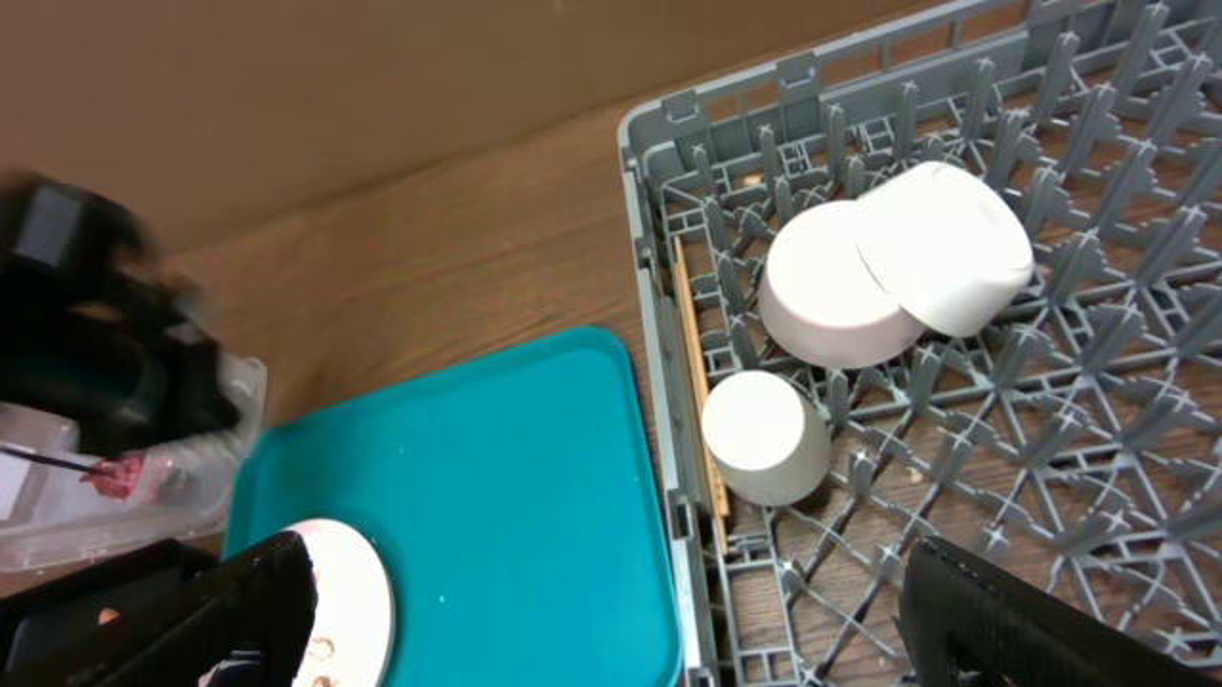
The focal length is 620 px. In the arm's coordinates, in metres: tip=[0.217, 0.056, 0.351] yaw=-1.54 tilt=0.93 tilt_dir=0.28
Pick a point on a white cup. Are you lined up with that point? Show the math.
White cup: pixel (760, 426)
Spot straight below the gripper: (781, 631)
Offset right in the image: about 0.009 m (measured parallel to the ground, though from here the point appears left of the landing spot)
Offset up in the image: about 0.100 m
Image right, in the arm's axes = (cos(yaw), sin(yaw)) = (cos(-1.54), sin(-1.54)) = (0.031, -1.000)
Image up, in the arm's axes = (-sin(yaw), cos(yaw)) = (1.000, 0.031)
Move = offset right * image right + offset up * image up = 0.009 * (0.031, -1.000) + 0.100 * (1.000, 0.031) = (0.100, -0.006) m
Goal = tip + move = (0.217, 0.056) + (0.100, -0.006) = (0.317, 0.050) m
Length of the move = sqrt(0.100^2 + (-0.006)^2) = 0.100 m
Lined up (within 0.02 m)? 0.100 >= 0.02, so no
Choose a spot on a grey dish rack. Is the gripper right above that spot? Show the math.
Grey dish rack: pixel (1028, 445)
Spot straight below the gripper: (781, 631)
Offset right in the image: about 0.160 m
Offset up in the image: about 0.102 m
Image right, in the arm's axes = (cos(yaw), sin(yaw)) = (cos(-1.54), sin(-1.54)) = (0.031, -1.000)
Image up, in the arm's axes = (-sin(yaw), cos(yaw)) = (1.000, 0.031)
Move = offset right * image right + offset up * image up = 0.160 * (0.031, -1.000) + 0.102 * (1.000, 0.031) = (0.107, -0.157) m
Goal = tip + move = (0.217, 0.056) + (0.107, -0.157) = (0.324, -0.101) m
Length of the move = sqrt(0.107^2 + (-0.157)^2) = 0.190 m
Lined up (within 0.02 m)? 0.190 >= 0.02, so no
